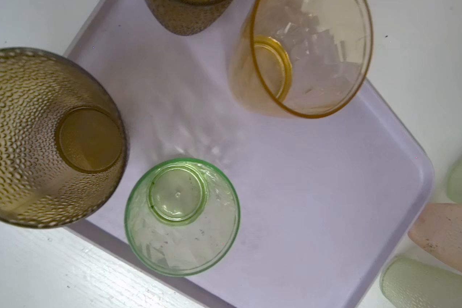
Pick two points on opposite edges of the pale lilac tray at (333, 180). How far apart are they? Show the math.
Physical size ≈ 38.7 cm
Edge pixels: (74, 40), (391, 251)
Size in pixels = sqrt((391 - 74)^2 + (251 - 40)^2) = 381 px
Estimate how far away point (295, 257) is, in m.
0.275
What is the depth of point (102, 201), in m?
0.123
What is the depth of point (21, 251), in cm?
20.7
